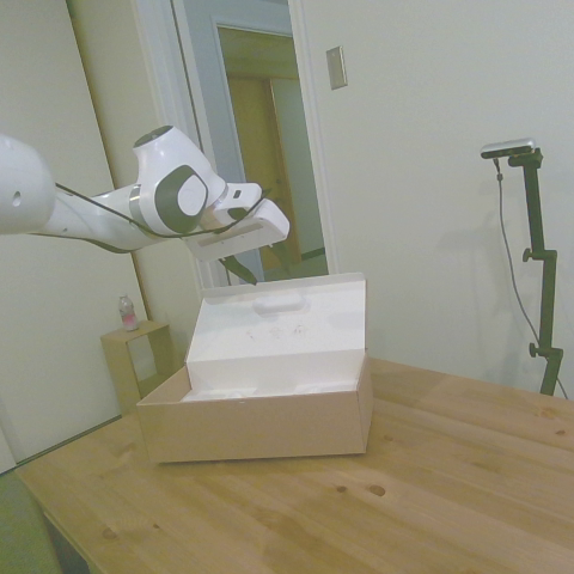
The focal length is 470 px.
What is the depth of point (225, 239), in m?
0.856
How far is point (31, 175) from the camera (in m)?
0.490
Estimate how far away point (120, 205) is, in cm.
68.9
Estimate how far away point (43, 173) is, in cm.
50.5
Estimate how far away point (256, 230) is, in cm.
83.2
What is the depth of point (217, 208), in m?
0.781
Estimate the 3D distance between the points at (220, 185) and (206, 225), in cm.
7.1
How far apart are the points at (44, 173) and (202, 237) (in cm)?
35.4
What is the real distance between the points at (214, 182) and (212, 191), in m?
0.017
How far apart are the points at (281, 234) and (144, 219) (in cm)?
23.3
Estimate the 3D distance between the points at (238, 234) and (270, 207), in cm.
8.3
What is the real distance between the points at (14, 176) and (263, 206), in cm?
37.9
